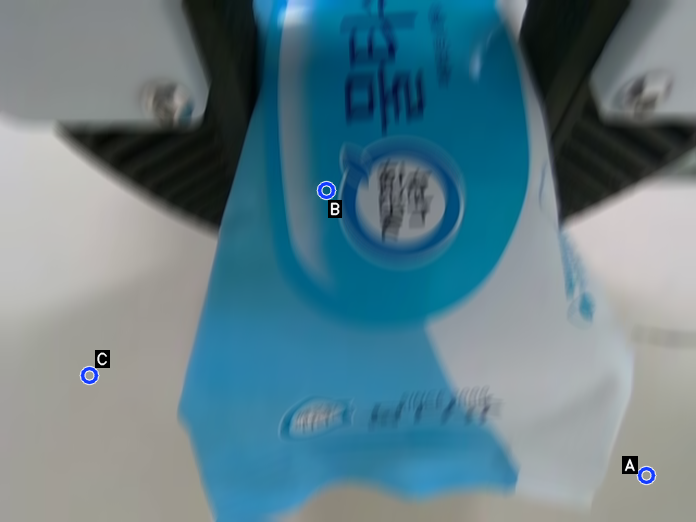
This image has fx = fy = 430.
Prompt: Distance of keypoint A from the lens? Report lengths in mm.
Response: roughly 112 mm

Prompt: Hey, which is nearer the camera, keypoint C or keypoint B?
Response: keypoint B

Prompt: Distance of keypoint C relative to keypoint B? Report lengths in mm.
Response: roughly 99 mm

